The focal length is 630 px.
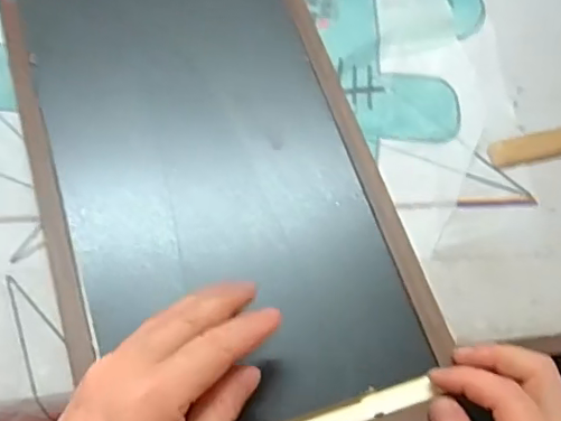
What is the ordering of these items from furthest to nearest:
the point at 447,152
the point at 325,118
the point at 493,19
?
the point at 493,19, the point at 447,152, the point at 325,118

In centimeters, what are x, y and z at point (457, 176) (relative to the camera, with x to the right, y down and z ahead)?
(12.2, -2.3, 43.9)

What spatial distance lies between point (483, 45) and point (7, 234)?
14.73 inches

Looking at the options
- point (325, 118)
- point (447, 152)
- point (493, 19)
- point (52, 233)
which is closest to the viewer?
point (52, 233)

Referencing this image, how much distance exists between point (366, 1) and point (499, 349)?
30.3cm

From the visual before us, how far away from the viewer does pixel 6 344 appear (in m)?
0.38

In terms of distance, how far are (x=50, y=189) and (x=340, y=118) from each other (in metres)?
0.18

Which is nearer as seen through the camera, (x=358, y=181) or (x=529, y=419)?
(x=529, y=419)

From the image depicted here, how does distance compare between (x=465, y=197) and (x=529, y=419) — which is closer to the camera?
(x=529, y=419)

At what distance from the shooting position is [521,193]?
1.431 feet

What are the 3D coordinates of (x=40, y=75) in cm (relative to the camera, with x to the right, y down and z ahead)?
(-15.3, -8.6, 40.8)

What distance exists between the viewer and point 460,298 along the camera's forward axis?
0.40m

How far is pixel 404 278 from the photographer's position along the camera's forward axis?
0.36 meters

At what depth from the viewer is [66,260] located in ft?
1.18

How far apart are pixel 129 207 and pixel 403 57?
0.24 m

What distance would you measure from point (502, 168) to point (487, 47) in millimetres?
109

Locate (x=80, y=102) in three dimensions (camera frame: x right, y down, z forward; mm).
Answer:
(-126, -67, 402)

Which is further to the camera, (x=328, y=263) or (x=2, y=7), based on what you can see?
(x=2, y=7)

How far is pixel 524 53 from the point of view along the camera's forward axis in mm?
494

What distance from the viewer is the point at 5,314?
38.6cm

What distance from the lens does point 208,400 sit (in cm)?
28.0

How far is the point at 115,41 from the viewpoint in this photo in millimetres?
421

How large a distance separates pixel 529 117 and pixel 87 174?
0.31m
